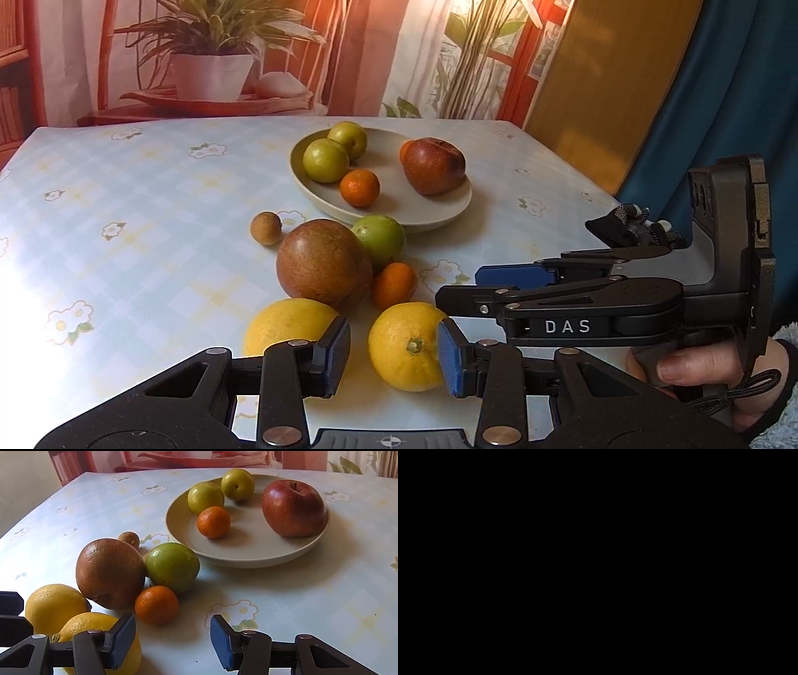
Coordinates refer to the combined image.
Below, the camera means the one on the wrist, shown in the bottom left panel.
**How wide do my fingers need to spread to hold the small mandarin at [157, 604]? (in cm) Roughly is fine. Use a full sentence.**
A grasp on the small mandarin at [157, 604] requires a jaw opening of about 4 cm.

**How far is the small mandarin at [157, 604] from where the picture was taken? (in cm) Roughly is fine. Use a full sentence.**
The camera sees the small mandarin at [157, 604] at a depth of 20 cm.

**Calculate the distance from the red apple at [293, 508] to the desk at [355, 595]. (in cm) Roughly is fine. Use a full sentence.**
A straight line from the red apple at [293, 508] to the desk at [355, 595] would be 10 cm long.

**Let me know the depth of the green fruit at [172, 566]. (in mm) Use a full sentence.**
The distance between the lens and the green fruit at [172, 566] is 216 mm.

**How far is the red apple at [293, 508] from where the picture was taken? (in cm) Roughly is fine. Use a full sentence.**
Seen from the camera, the red apple at [293, 508] lies at a depth of 22 cm.

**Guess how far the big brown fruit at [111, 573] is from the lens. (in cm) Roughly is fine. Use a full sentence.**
Looking through the camera, the big brown fruit at [111, 573] is about 21 cm away.

